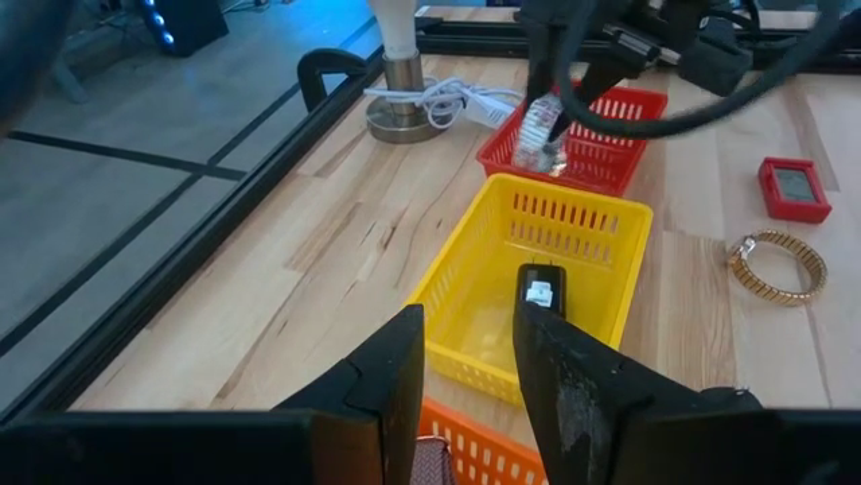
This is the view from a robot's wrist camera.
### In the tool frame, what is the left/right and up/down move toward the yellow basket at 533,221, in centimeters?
The sideways and vertical offset from the gripper's axis to the yellow basket at 533,221 is 6 centimeters right and 4 centimeters down.

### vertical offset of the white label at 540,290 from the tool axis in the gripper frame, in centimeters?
For the arm to point straight at the white label at 540,290, its up/down shift in the tool frame is 6 centimeters down.

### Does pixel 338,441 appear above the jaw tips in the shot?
No.

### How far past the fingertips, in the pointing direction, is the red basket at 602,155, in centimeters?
About 32 centimeters along the axis.

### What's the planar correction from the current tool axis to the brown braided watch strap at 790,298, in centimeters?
Move the gripper 22 centimeters right and 7 centimeters down.

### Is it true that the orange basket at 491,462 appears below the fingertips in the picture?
Yes.

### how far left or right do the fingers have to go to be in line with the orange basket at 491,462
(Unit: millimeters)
17 millimeters right or so.

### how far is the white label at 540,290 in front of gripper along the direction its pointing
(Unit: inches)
6 inches forward.

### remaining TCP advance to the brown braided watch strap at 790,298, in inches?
6 inches ahead.

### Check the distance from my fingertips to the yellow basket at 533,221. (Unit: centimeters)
I estimate 22 centimeters.

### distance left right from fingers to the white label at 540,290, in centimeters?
It's 6 centimeters right.

